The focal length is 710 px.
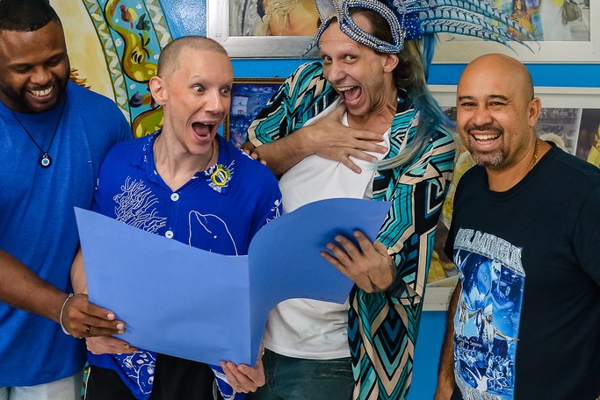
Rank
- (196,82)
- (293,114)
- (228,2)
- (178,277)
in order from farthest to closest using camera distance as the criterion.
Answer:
1. (228,2)
2. (293,114)
3. (196,82)
4. (178,277)

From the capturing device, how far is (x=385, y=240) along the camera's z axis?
78.4 inches

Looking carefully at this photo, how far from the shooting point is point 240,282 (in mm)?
1541

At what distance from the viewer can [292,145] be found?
2151 millimetres

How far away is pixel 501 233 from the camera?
5.98ft

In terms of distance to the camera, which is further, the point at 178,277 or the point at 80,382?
the point at 80,382

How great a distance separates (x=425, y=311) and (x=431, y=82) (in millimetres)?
967

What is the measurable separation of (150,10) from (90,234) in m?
1.61

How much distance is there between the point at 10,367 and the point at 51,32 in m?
0.94

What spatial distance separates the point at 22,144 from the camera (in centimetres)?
193

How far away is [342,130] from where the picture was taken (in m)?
2.11

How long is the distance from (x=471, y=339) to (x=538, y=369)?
0.19 metres

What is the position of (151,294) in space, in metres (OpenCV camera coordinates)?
(-0.34, 0.22, 1.62)

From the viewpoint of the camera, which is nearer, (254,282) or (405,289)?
(254,282)

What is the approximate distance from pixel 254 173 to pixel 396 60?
567 mm

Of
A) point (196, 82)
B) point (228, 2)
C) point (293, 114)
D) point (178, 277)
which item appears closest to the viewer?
point (178, 277)

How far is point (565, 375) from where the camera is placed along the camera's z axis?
1738 mm

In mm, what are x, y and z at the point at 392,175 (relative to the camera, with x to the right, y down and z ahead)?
(262, -68, 2032)

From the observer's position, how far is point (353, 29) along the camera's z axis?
208 cm

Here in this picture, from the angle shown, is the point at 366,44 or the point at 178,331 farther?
the point at 366,44

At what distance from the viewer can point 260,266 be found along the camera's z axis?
157 centimetres

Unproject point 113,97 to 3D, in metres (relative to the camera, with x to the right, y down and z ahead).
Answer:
(-0.78, -0.43, 2.93)

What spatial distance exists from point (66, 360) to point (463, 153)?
181cm
